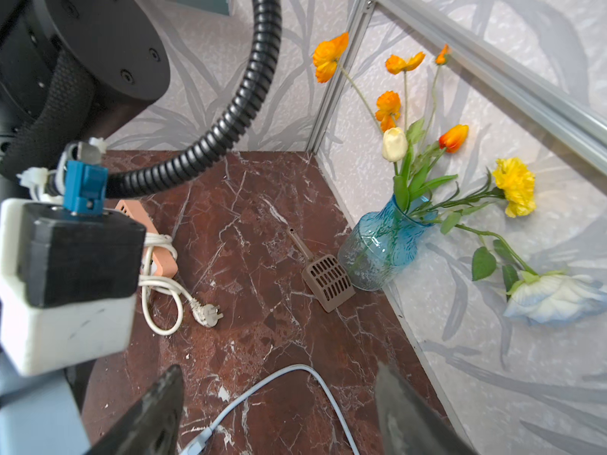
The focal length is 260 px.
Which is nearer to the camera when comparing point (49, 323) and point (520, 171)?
point (49, 323)

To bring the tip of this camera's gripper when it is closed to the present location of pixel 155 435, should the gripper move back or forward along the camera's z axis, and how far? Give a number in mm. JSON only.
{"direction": "back", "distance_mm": 25}

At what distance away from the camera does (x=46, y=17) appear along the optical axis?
8.8 cm

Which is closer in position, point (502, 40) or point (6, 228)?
point (6, 228)

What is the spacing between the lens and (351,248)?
54.0 cm

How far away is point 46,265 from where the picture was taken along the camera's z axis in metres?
0.065

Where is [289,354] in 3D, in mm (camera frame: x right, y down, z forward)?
(-27, 206, 444)

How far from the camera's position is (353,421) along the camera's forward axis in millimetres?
419

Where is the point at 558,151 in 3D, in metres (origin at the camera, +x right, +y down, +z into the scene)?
(0.318, -0.089, 0.357)

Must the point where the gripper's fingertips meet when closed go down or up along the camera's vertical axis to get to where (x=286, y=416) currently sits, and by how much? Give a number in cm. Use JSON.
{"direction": "down", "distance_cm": 22.0}

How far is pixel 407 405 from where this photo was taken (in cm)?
7.5

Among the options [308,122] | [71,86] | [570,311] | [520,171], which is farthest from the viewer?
[308,122]

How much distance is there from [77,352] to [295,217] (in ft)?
1.851

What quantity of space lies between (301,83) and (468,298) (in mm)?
595

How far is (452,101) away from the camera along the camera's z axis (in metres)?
0.463

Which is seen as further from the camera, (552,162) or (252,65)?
(552,162)

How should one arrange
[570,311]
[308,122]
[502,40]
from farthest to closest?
[308,122], [502,40], [570,311]

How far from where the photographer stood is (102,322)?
79 millimetres

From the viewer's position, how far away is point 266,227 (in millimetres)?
588

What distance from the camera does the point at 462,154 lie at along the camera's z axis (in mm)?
457

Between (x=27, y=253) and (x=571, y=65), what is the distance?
1.694ft

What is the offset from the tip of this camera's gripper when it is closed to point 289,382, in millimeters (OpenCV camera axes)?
(-16, 187, 325)

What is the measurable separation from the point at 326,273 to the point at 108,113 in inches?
18.51

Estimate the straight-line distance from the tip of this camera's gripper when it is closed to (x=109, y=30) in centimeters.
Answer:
15.4

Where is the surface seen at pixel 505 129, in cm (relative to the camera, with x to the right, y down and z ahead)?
(28.8, -13.3, 40.3)

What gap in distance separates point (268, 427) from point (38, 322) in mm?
400

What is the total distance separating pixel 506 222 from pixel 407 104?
27.1cm
